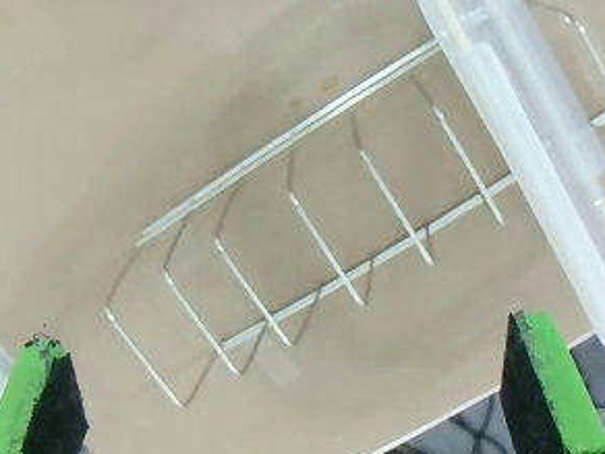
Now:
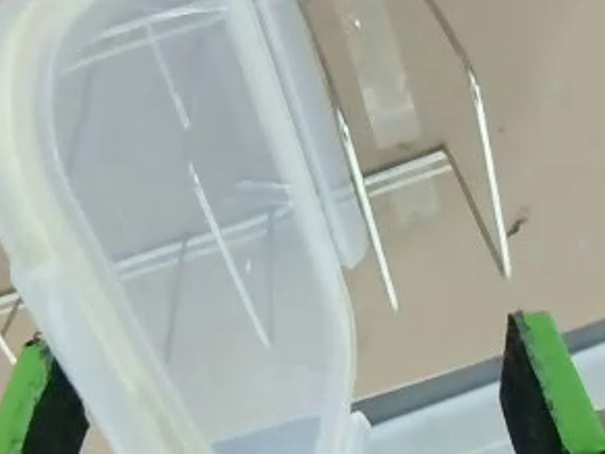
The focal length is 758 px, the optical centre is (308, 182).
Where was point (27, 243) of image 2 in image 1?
[461, 47]
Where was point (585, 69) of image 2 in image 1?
out of view
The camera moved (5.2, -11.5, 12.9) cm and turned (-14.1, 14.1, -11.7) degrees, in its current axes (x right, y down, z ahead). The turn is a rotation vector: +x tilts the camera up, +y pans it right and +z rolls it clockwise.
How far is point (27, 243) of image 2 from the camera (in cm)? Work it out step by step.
Same point in image 1: (461, 47)
Lens distortion: too large to triangulate
Estimated depth: about 11.9 cm
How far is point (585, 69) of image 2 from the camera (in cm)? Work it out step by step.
Same point in image 1: out of view, so can't triangulate
Estimated depth: about 28.5 cm
